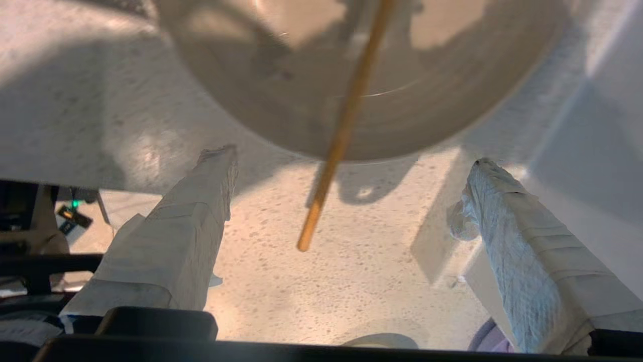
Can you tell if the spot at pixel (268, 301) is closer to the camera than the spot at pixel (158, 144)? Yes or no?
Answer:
no
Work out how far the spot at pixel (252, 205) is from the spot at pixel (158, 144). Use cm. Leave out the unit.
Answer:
6.9
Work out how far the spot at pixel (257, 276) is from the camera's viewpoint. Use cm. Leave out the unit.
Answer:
25.2
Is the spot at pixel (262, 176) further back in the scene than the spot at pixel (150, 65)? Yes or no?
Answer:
yes
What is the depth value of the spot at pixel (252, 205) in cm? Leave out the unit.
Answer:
21.9
